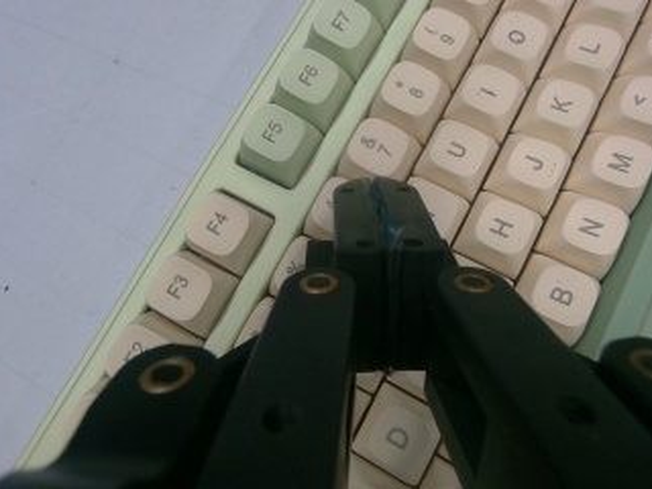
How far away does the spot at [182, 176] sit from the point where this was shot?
168 millimeters

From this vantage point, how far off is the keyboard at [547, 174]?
109 millimeters

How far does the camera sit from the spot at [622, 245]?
107 millimeters

